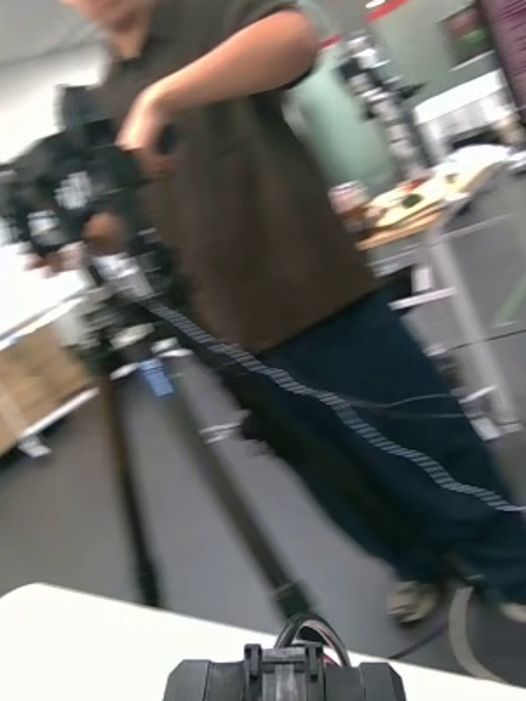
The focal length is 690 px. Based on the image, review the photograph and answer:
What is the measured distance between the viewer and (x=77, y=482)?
3.770 metres

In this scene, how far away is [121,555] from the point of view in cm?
275.1

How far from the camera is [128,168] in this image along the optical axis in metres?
0.956

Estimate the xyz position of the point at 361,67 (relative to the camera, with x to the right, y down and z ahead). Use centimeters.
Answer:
(61.9, -178.1, 426.9)

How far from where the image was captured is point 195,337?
936 millimetres

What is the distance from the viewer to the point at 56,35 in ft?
18.270

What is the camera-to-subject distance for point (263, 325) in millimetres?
1363

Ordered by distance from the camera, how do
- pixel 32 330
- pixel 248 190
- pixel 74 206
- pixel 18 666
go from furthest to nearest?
1. pixel 32 330
2. pixel 248 190
3. pixel 74 206
4. pixel 18 666

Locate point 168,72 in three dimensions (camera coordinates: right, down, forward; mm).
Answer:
(-181, -532, 1314)

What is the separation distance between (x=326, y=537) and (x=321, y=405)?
2.883ft

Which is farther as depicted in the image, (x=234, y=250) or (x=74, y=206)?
(x=234, y=250)

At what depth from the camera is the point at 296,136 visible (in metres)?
1.319

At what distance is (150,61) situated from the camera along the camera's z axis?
52.15 inches

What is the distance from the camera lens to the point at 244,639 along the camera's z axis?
680 mm

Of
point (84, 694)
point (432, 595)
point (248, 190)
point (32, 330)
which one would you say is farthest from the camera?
point (32, 330)

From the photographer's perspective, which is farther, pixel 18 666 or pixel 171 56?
pixel 171 56

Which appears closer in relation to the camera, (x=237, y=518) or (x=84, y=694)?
(x=84, y=694)

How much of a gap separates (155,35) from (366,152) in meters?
3.340

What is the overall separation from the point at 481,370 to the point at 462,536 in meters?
0.700

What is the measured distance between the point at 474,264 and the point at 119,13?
2.383 m

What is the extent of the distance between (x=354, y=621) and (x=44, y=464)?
315.2 centimetres

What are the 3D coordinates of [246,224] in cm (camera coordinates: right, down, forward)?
(-3.1, -24.1, 131.0)

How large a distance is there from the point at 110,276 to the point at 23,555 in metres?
2.616
